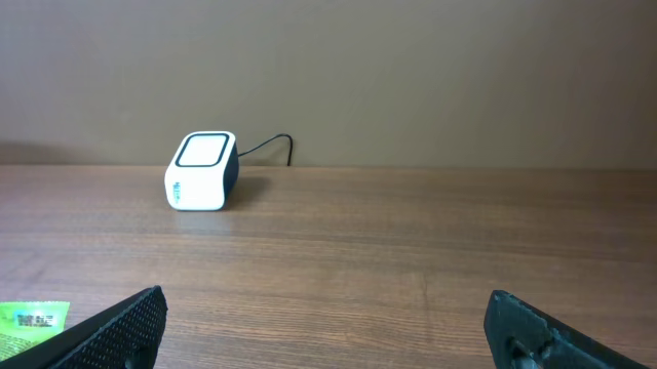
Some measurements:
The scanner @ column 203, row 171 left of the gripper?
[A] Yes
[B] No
A
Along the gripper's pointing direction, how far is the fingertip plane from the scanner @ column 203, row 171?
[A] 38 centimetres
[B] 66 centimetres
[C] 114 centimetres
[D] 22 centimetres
A
